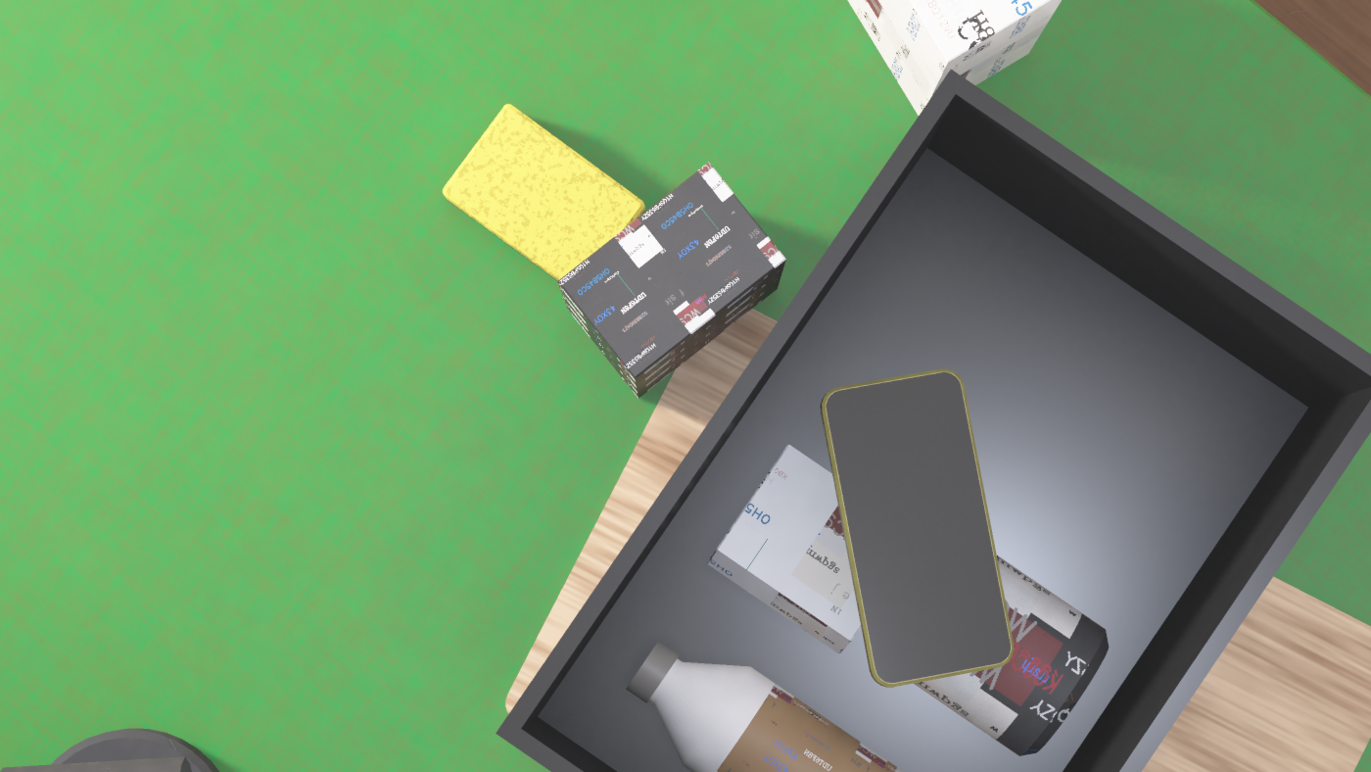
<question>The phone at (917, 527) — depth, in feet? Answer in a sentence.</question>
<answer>I'd say 6.5 feet.</answer>
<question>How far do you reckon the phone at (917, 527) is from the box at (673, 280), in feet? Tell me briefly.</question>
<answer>Close to 0.6 feet.</answer>
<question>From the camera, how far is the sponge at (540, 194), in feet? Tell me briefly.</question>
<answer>About 6.8 feet from the camera.</answer>
